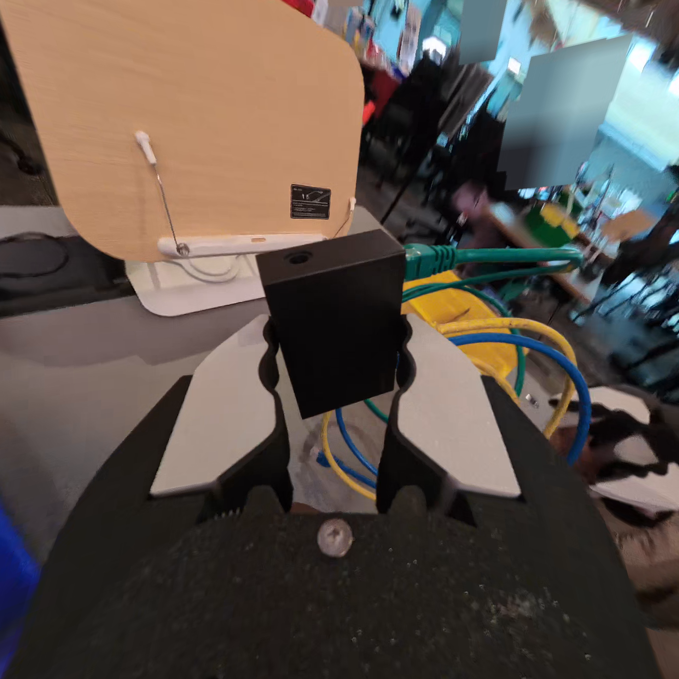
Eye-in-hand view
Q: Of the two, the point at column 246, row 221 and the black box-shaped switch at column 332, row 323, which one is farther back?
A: The point at column 246, row 221 is more distant.
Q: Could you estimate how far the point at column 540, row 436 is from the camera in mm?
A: 71 millimeters, roughly.
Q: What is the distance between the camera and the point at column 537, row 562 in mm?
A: Roughly 49 millimeters from the viewpoint.
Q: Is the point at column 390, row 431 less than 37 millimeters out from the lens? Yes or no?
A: no
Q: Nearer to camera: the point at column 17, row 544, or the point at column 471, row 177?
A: The point at column 17, row 544 is nearer.
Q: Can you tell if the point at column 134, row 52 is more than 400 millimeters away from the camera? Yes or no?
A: no
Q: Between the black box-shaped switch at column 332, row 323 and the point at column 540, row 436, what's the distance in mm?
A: 73 millimeters or so.
